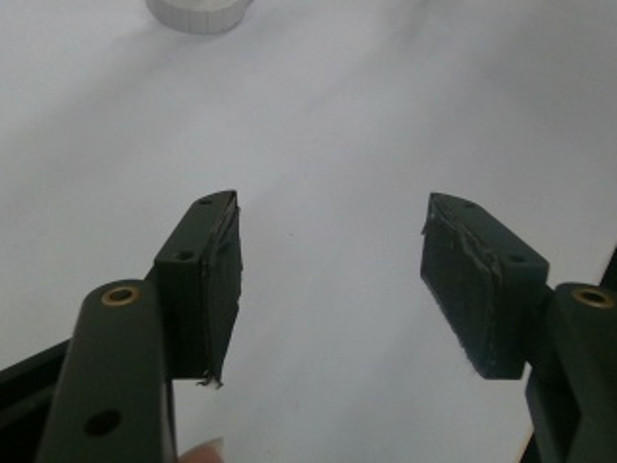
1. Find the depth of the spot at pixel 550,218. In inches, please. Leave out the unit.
9.4
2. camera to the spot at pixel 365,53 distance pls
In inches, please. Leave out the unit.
10.4
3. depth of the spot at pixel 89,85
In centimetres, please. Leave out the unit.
21.2
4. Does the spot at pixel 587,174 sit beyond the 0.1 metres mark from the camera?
Yes
